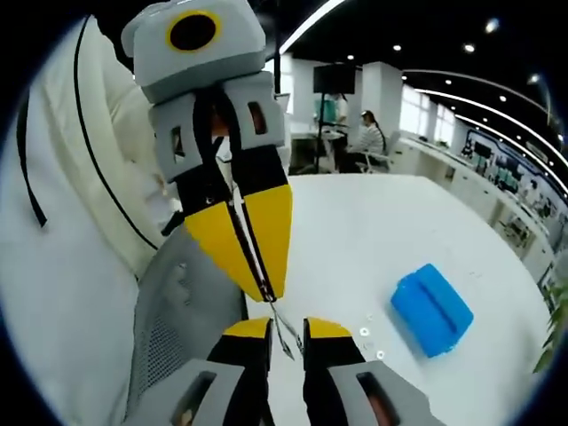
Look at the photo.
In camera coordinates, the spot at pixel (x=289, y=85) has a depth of 361.6 cm.
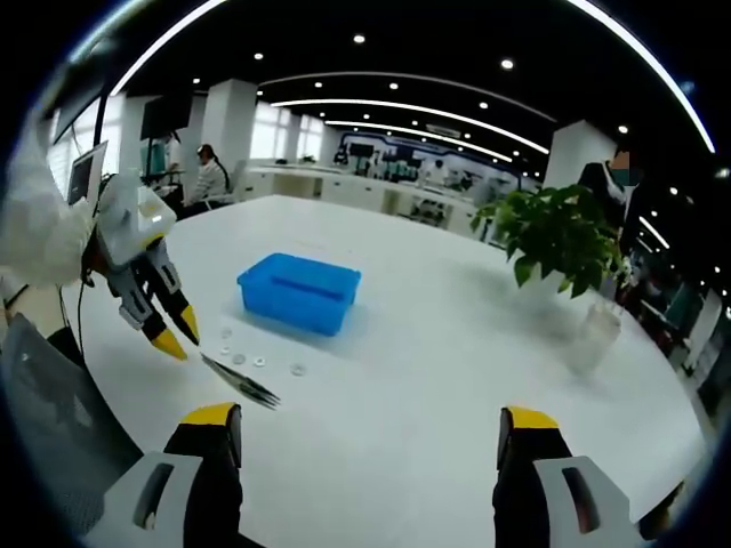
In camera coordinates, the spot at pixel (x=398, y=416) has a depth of 23.8 cm.
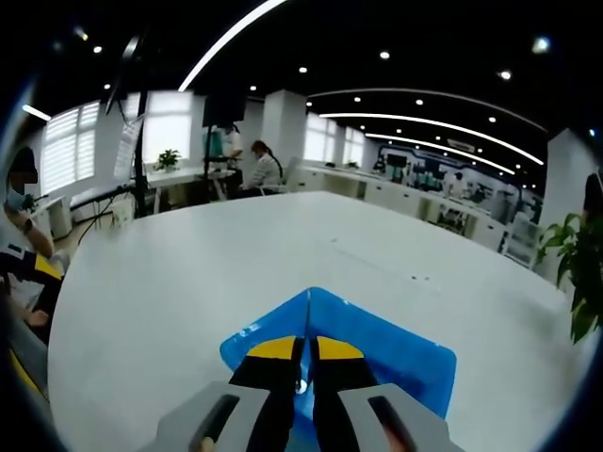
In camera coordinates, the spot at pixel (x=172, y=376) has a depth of 12.5 cm.
